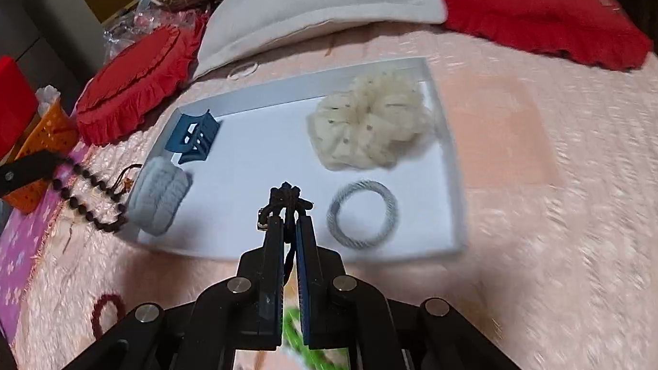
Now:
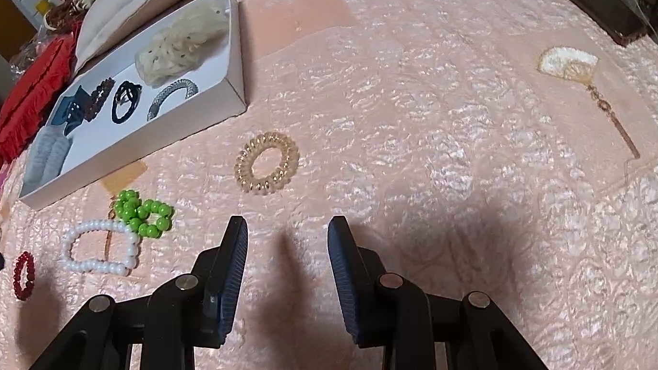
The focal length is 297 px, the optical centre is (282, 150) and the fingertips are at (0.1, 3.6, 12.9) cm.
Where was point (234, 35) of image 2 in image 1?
[445, 149]
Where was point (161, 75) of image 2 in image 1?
[344, 161]
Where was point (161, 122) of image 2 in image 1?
[374, 261]
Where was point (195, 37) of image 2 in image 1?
[399, 132]
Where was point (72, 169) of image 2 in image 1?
[212, 248]
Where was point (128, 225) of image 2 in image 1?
[301, 354]
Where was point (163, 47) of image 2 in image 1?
[351, 125]
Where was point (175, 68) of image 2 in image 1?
[364, 160]
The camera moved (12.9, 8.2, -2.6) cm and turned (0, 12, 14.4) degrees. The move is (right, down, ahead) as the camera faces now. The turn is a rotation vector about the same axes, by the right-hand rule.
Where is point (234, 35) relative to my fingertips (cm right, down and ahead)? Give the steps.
Same point in image 1: (445, 149)
Lens distortion: too large to triangulate
Estimated depth ≈ 24.9 cm
Right of the camera ≈ -4.3 cm
Down from the camera ≈ -10.3 cm
From the fingertips = (right, down, depth) - fingertips = (-4.3, -10.3, 24.9) - (0.1, 3.6, 12.9) = (-4.4, -13.9, 12.0) cm
Would closing now pinch that exact spot? no
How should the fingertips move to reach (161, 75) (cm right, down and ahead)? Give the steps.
Same point in image 1: (344, 161)
Lens distortion: too large to triangulate
Estimated depth ≈ 28.7 cm
Right of the camera ≈ -12.8 cm
Down from the camera ≈ -8.0 cm
From the fingertips = (right, down, depth) - fingertips = (-12.8, -8.0, 28.7) - (0.1, 3.6, 12.9) = (-12.9, -11.6, 15.8) cm
Would closing now pinch that exact spot? no
